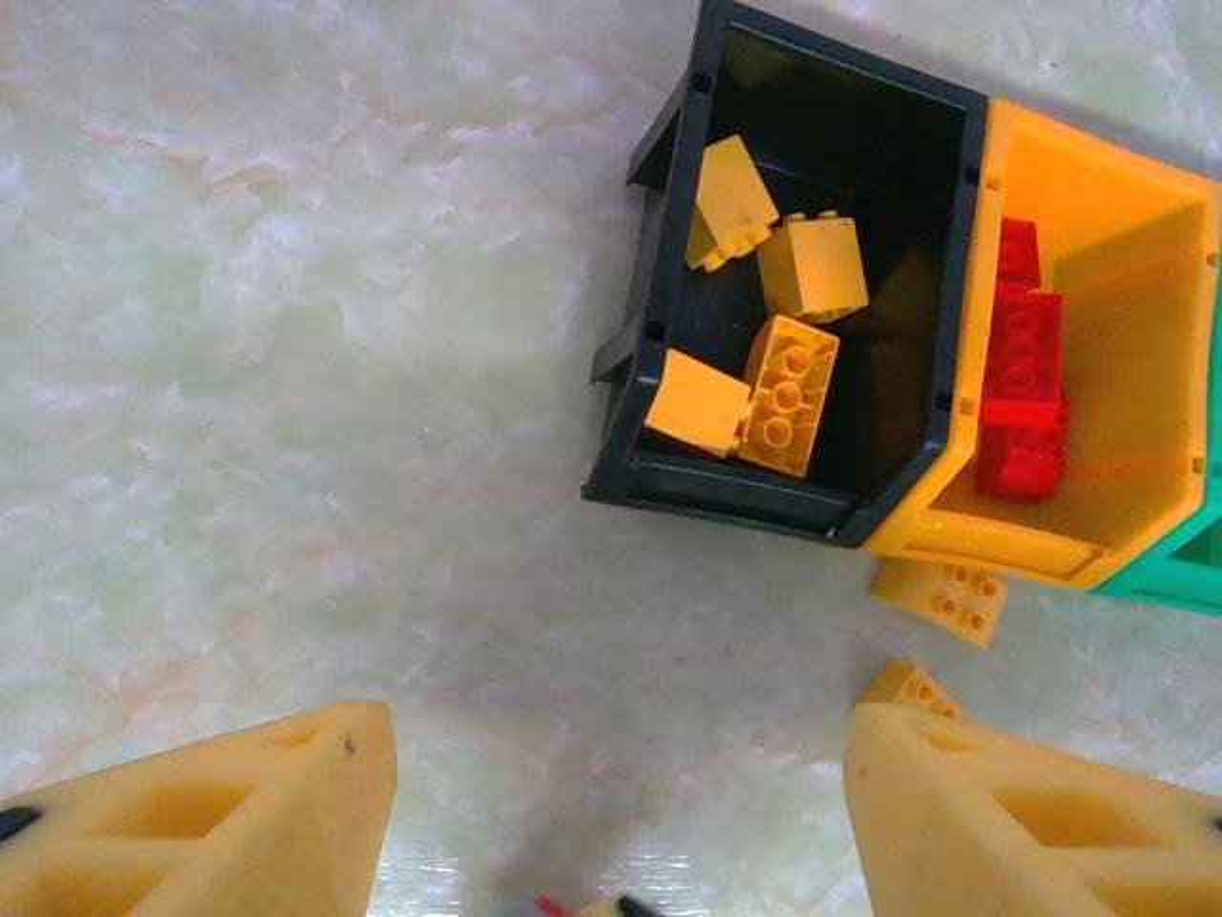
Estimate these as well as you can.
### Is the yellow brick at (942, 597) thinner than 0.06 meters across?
Yes

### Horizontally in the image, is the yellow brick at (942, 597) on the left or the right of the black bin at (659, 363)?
right

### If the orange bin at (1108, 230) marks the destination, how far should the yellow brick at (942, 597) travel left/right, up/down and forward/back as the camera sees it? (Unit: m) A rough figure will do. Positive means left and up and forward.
(-0.09, 0.17, 0.02)

